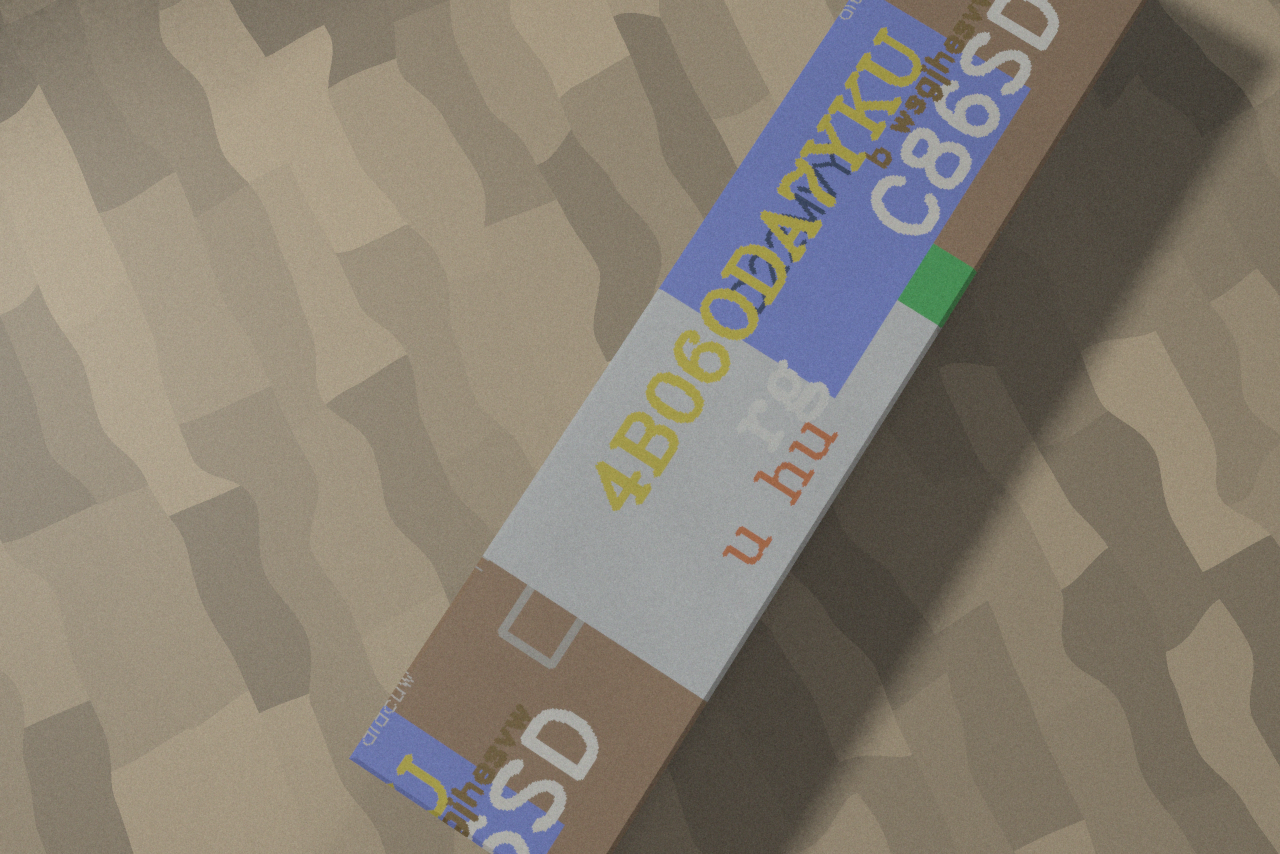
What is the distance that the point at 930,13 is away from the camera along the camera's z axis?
0.23 m

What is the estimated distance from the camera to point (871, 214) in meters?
0.23

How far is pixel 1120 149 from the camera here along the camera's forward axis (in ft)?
0.91

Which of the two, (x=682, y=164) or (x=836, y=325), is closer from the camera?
(x=836, y=325)

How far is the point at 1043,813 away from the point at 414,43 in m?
0.19

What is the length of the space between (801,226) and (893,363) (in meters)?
0.03

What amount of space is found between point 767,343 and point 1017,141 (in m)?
0.05

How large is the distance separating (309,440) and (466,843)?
3.12 inches

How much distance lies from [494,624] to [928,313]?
8.2 centimetres

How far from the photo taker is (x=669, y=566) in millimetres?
218

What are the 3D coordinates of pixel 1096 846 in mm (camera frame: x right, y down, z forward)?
(82, 76, 259)

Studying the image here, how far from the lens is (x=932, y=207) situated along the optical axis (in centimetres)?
22.6

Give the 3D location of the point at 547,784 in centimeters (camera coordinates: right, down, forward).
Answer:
(-1.4, 5.3, 21.3)

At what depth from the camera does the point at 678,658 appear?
21.6 centimetres

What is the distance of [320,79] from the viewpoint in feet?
0.91

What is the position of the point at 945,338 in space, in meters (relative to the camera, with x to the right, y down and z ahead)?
(0.058, -0.017, 0.272)

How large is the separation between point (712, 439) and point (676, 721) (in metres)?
0.04

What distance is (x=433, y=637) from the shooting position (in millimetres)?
216

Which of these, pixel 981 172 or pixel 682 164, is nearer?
pixel 981 172

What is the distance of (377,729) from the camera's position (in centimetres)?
21.4

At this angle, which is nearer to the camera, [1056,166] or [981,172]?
[981,172]
